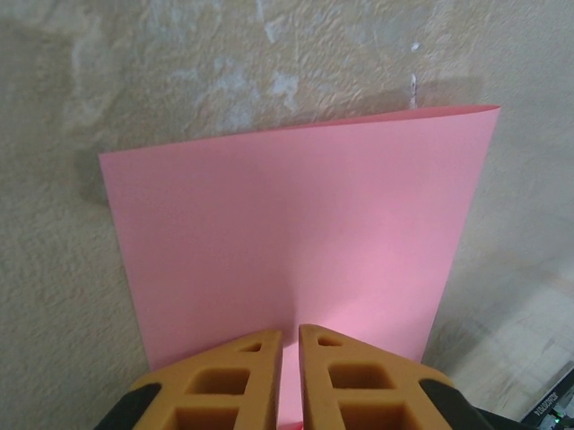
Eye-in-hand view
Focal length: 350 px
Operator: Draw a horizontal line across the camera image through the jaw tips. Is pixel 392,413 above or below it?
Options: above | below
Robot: below
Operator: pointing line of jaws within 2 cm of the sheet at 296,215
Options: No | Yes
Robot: No
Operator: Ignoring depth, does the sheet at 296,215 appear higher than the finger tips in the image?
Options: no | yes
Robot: yes
